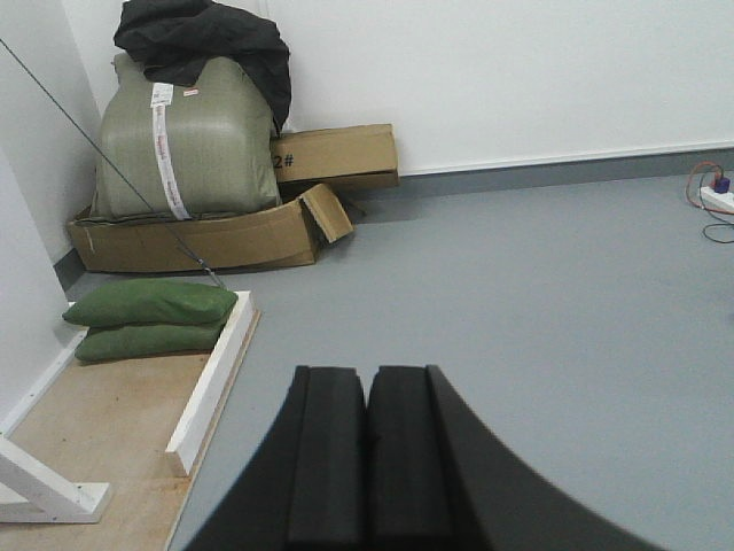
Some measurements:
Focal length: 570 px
[request] How wide should I open the fingers to get around the green sack at [131, 301] (m)?
[reply] 0.13
[request] Which sits in front relative to the camera, the green sack at [131, 301] or the power strip?
[reply] green sack
[request] How long is the green sack at [131, 301] in reality (m)?
[reply] 0.45
[request] Please give distance of the green sack at [131, 301] from the power strip at [715, 200]. Use m.
[reply] 2.04
